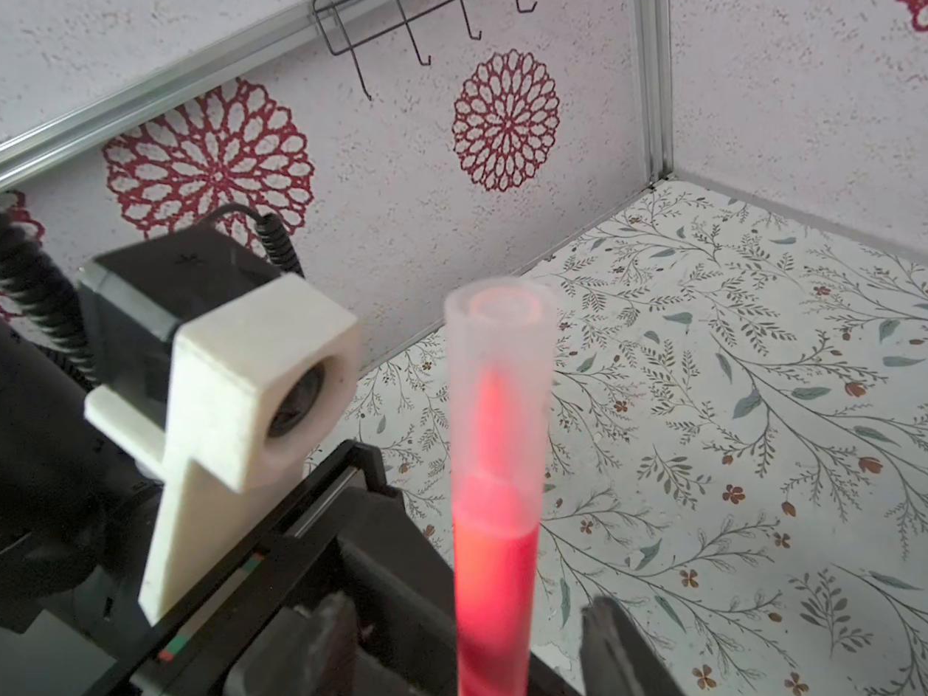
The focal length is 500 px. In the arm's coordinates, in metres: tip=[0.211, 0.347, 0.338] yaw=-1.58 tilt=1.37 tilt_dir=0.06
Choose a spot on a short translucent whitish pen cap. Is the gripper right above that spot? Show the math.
Short translucent whitish pen cap: at (496, 435)
Spot straight below the gripper: (464, 624)
Error right in the picture ≈ 0.018 m
Error up in the picture ≈ 0.007 m
Picture right, in the arm's axes = (cos(yaw), sin(yaw)) = (cos(-1.58), sin(-1.58)) = (-0.009, -1.000)
Picture up, in the arm's axes = (-sin(yaw), cos(yaw)) = (1.000, -0.009)
Move = error right × picture right + error up × picture up = 0.018 × (-0.009, -1.000) + 0.007 × (1.000, -0.009) = (0.007, -0.018) m
Goal = tip + move = (0.211, 0.347) + (0.007, -0.018) = (0.218, 0.329) m
Length of the move = √(0.007² + (-0.018)²) = 0.019 m
Lined up (within 0.02 m)? 0.019 < 0.02, so yes
